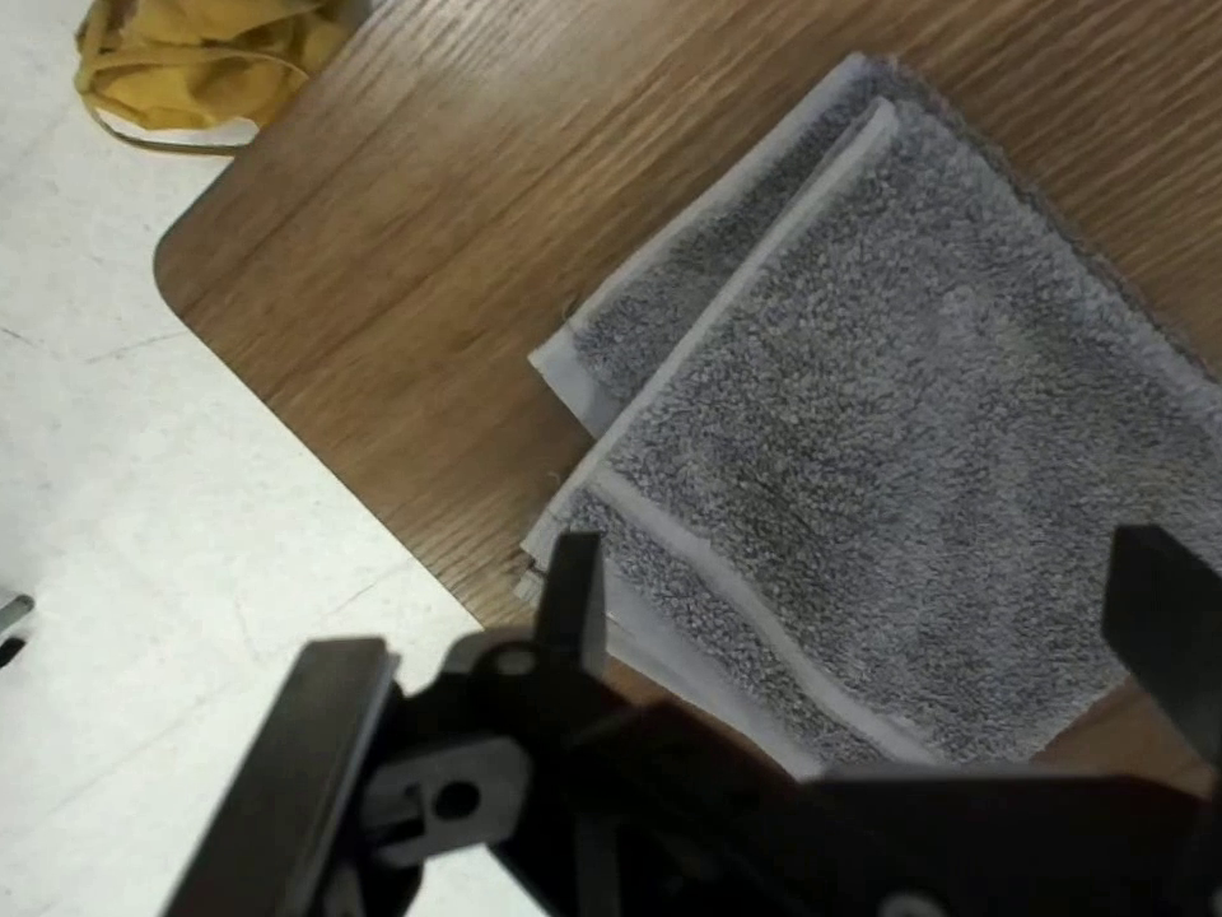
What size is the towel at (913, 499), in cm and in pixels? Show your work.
Real span ≈ 14.9 cm
Edge pixels: (709, 302), (1107, 688)
Span in pixels = √((1107 − 709)² + (688 − 302)²) = 554 px
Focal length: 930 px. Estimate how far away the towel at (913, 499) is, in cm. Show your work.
Depth = focal length × real span / span in pixels = 930 × 14.9 / 554 = 25.0 cm
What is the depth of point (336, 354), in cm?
29.0
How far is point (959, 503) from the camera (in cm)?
24.7
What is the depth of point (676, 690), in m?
0.294
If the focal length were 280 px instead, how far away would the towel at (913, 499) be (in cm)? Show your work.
Depth = focal length × real span / span in pixels = 280 × 14.9 / 554 = 7.5 cm
